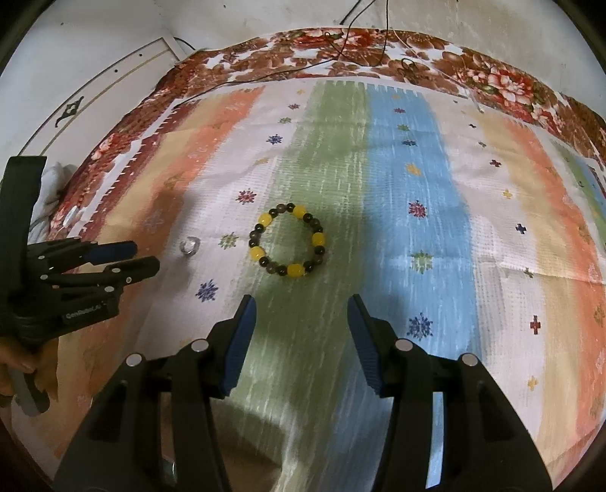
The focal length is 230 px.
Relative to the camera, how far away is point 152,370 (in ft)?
0.203

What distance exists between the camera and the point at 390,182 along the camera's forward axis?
0.244 meters

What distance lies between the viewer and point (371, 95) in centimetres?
36.3

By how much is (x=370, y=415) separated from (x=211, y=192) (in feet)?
0.953

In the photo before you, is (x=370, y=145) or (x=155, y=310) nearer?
(x=155, y=310)

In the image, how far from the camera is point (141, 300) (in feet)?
0.666

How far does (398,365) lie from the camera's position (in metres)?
0.069

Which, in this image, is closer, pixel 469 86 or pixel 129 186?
pixel 129 186

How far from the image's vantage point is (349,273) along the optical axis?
0.198 metres

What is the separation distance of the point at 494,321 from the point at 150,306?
33.5 cm

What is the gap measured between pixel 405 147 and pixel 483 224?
0.147m

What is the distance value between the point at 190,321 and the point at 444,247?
0.248 metres

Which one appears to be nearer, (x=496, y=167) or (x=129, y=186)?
(x=496, y=167)

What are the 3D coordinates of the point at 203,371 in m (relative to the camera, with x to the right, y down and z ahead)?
(-0.034, 0.043, 0.066)

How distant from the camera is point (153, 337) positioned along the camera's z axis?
180 mm

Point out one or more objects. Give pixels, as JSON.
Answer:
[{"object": "ring", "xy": [189, 246]}]

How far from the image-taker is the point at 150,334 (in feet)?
0.598

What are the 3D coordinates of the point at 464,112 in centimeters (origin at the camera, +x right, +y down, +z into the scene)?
(31.9, -26.2, 32.3)
